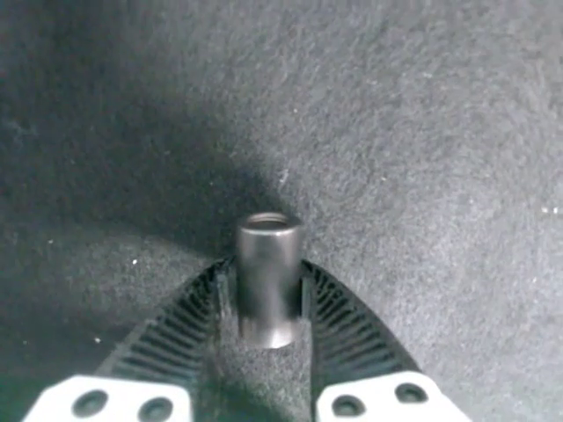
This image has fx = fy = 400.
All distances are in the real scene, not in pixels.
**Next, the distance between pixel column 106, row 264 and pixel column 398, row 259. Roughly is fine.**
They're about 0.10 m apart.

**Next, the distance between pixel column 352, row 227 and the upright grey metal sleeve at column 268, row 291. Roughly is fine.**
They're about 0.04 m apart.

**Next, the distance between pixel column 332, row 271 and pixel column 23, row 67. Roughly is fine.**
They're about 0.12 m apart.

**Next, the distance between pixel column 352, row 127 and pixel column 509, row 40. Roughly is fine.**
They're about 0.05 m apart.

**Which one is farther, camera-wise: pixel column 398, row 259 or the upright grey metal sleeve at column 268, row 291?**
Pixel column 398, row 259 is more distant.

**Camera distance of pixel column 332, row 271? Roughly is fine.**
Roughly 0.14 m.

